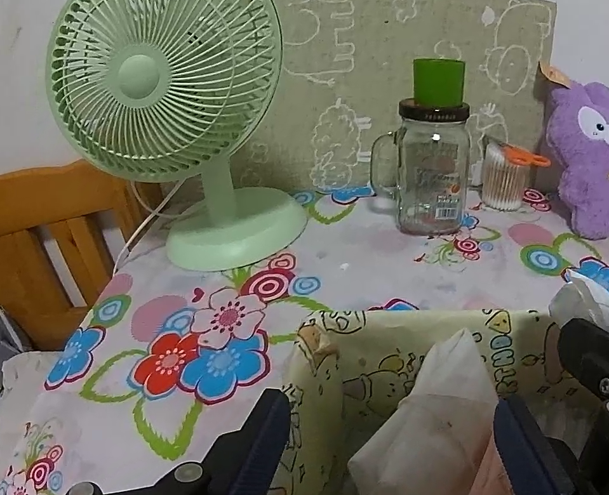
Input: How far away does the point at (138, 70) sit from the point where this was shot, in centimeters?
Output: 25.5 cm
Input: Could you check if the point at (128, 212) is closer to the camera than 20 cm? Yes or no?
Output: no
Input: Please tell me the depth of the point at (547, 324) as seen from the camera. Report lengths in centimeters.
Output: 15.0 cm
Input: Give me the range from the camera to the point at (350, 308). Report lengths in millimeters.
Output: 323 mm
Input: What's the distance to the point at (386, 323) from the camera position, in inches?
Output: 6.5 in
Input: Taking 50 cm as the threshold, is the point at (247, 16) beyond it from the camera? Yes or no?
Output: no
